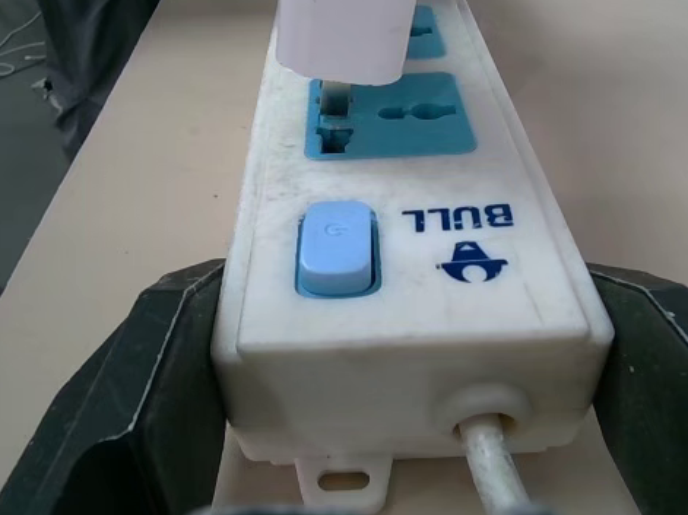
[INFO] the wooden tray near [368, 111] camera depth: Not in this picture
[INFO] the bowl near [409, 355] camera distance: Not in frame
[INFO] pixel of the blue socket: [392, 117]
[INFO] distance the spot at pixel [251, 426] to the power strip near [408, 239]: 3.6 centimeters
